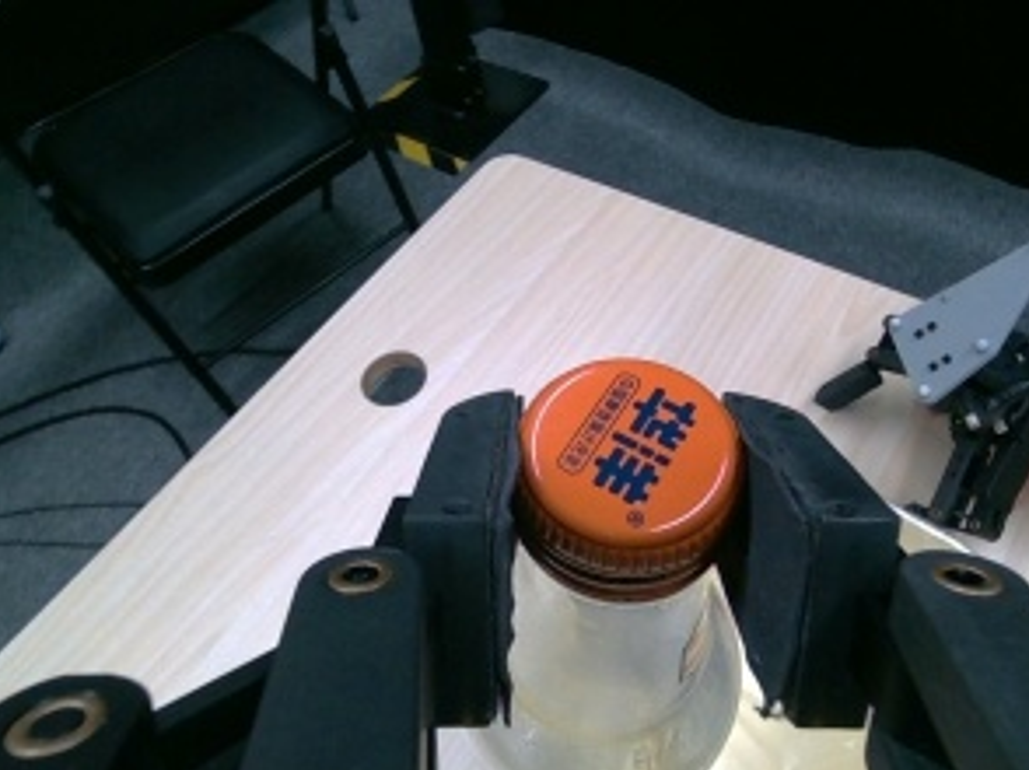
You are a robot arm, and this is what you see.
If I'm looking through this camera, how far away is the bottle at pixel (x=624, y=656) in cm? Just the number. 11.3
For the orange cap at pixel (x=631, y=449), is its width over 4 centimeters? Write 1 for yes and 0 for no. 0
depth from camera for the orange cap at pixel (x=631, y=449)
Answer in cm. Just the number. 9.2
